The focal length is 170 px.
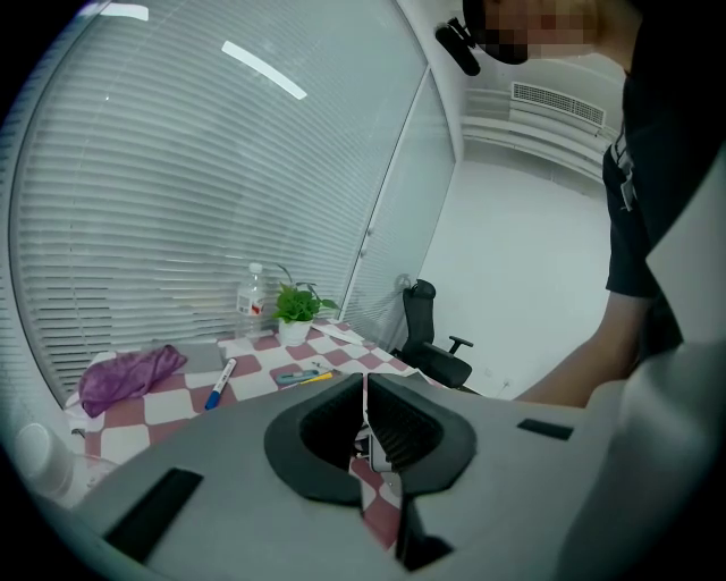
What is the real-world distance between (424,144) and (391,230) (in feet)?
2.267

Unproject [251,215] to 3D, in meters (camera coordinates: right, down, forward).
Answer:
(-0.299, -0.197, 0.383)

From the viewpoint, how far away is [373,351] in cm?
61.8

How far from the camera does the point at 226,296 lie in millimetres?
402

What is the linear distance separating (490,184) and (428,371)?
2102 millimetres

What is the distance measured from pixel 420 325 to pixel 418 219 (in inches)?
36.51

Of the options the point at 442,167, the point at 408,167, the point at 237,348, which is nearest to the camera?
the point at 237,348

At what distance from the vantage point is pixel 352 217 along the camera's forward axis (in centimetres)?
68.8

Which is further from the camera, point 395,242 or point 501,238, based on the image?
point 501,238

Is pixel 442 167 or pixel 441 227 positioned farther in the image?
pixel 441 227

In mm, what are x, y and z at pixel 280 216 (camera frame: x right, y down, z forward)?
(-246, -216, 452)

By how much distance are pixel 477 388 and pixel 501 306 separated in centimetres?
94.8

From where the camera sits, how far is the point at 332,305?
55.0cm

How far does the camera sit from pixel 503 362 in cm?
146.2

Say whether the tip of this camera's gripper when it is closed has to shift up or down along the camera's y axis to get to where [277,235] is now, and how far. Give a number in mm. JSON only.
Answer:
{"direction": "up", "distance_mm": 215}

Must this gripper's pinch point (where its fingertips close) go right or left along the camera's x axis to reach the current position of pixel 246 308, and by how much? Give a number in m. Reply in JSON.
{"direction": "left", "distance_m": 0.293}

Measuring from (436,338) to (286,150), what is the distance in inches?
75.74

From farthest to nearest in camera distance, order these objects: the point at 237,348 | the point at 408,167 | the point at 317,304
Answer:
the point at 408,167 > the point at 317,304 > the point at 237,348

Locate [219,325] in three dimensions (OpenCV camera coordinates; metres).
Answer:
(-0.414, 0.103, 0.398)

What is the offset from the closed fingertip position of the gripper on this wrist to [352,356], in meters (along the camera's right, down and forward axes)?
(-0.048, 0.170, 0.431)

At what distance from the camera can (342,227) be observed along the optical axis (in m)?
0.668

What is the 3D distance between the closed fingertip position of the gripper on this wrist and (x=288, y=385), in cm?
34.1

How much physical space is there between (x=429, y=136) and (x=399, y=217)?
686mm

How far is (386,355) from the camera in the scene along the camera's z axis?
0.612 meters

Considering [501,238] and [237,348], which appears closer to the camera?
[237,348]

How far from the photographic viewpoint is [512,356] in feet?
4.681

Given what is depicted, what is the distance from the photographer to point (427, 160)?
1.034m
